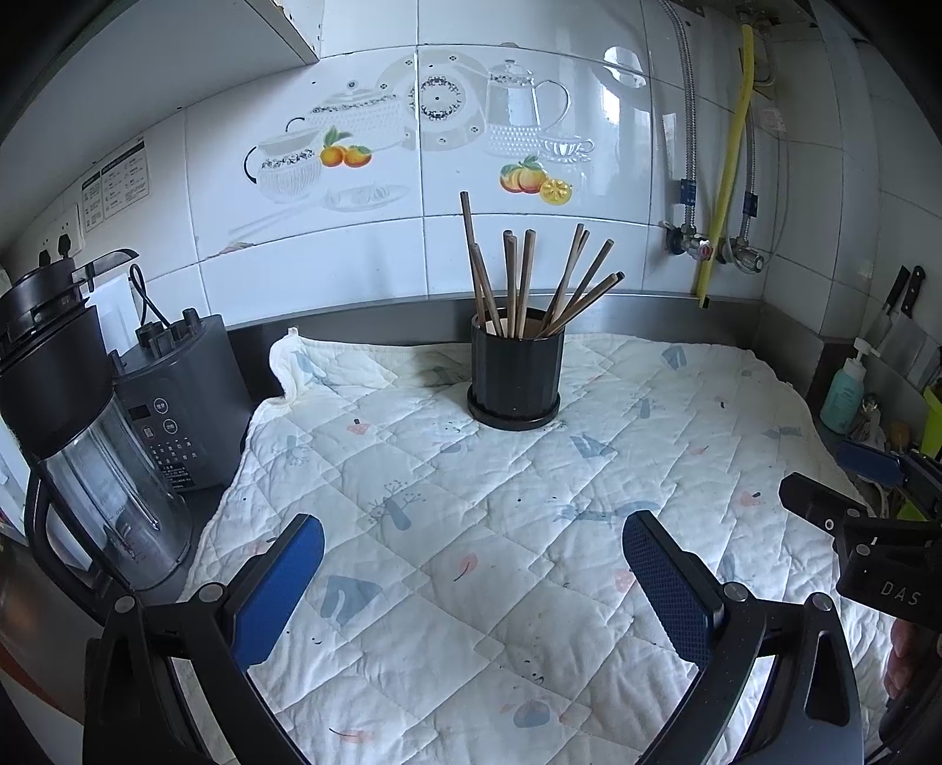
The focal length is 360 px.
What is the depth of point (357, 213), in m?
0.39
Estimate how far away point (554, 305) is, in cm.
38.3
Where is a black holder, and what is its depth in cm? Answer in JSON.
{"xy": [515, 375], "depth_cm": 37.6}
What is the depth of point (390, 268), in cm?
44.3
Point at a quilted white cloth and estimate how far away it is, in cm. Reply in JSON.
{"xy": [472, 617], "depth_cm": 22.7}
